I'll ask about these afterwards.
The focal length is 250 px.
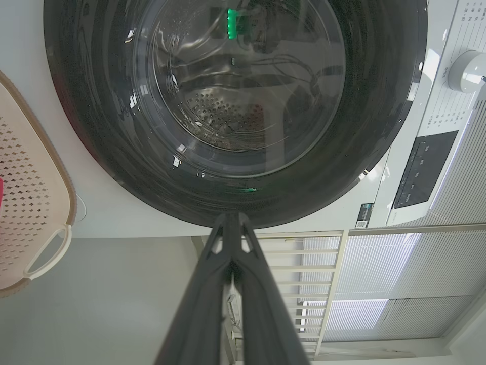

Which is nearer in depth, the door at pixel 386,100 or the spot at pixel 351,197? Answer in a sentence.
When the door at pixel 386,100 and the spot at pixel 351,197 are compared by distance to the camera, the closer is the door at pixel 386,100.
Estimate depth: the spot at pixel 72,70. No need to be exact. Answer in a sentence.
The image puts the spot at pixel 72,70 at a depth of 313 mm.
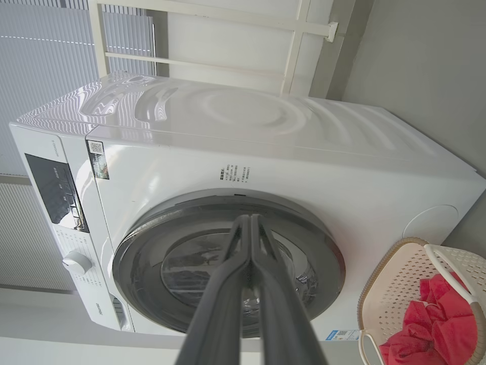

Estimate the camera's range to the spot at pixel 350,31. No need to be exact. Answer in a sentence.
The camera is separated from the spot at pixel 350,31 by 947 mm.
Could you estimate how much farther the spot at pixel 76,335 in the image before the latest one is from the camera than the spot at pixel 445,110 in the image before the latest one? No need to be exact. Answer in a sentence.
The spot at pixel 76,335 in the image before the latest one is farther from the camera than the spot at pixel 445,110 in the image before the latest one by 218 mm.
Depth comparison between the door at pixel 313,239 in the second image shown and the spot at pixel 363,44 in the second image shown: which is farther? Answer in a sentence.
Out of the door at pixel 313,239 in the second image shown and the spot at pixel 363,44 in the second image shown, the one further from the camera is the spot at pixel 363,44 in the second image shown.
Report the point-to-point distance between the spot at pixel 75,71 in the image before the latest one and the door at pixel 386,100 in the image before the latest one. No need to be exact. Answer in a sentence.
Going straight from the spot at pixel 75,71 in the image before the latest one to the door at pixel 386,100 in the image before the latest one covers 422 mm.
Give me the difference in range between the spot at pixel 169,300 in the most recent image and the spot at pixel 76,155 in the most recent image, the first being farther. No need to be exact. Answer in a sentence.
The extra depth of the spot at pixel 169,300 in the most recent image over the spot at pixel 76,155 in the most recent image is 184 mm.
